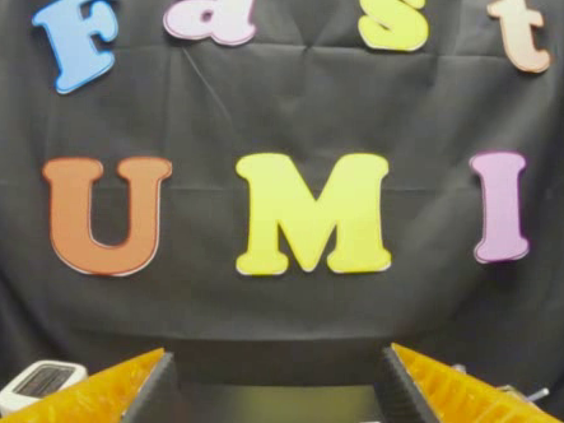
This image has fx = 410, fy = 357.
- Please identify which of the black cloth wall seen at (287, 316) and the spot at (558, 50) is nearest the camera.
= black cloth wall seen at (287, 316)
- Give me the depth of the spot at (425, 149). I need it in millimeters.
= 949
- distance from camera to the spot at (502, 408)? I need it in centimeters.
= 9.1
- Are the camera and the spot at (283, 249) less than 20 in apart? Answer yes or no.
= No.
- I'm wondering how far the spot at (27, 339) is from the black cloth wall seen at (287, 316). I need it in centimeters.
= 66.5
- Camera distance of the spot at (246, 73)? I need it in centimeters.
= 91.6
